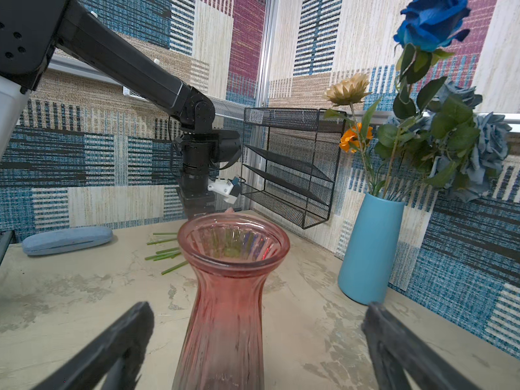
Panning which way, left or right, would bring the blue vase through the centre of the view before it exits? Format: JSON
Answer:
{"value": "right"}
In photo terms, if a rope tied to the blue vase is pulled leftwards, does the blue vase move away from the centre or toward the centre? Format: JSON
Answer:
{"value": "toward the centre"}
